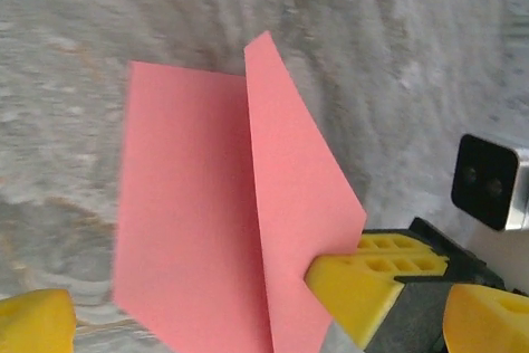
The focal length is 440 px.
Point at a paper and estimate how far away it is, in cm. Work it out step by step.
Position in the image: (237, 193)
Opposite edges: (119, 212), (361, 230)
Size in the image = √((361 - 119)² + (230 - 212)²) = 243 px
Actual size ≈ 10.7 cm
Depth = focal length · actual size / size in the image = 440 · 10.7 / 243 = 19.4 cm
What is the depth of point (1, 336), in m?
0.069
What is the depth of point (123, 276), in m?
0.183
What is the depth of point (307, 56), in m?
0.261
